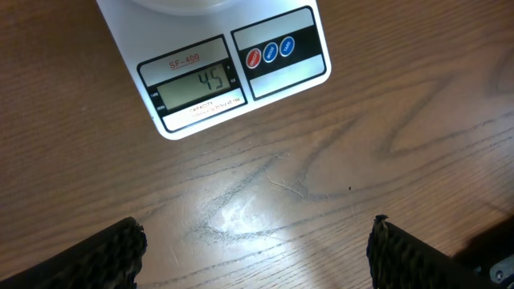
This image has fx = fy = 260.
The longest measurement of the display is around fifty millimetres.
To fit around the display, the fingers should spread nineteen millimetres.
